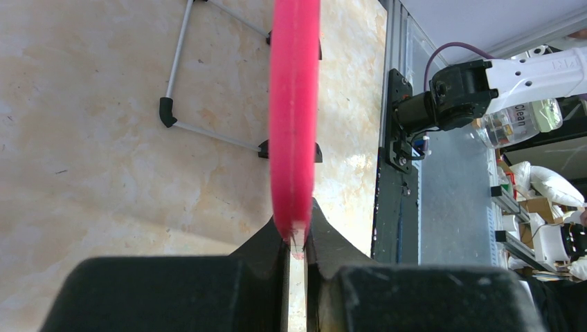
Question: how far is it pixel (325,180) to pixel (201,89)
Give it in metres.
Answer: About 0.186 metres, straight-line.

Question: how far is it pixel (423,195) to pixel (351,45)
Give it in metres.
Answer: About 0.297 metres, straight-line.

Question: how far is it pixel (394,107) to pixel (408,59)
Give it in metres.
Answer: About 0.180 metres, straight-line.

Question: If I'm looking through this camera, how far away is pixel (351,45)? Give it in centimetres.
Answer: Approximately 49.6 centimetres.

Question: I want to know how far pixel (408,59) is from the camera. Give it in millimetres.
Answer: It's about 638 millimetres away.

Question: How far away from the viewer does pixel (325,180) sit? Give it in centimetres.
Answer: Somewhere near 38.5 centimetres.

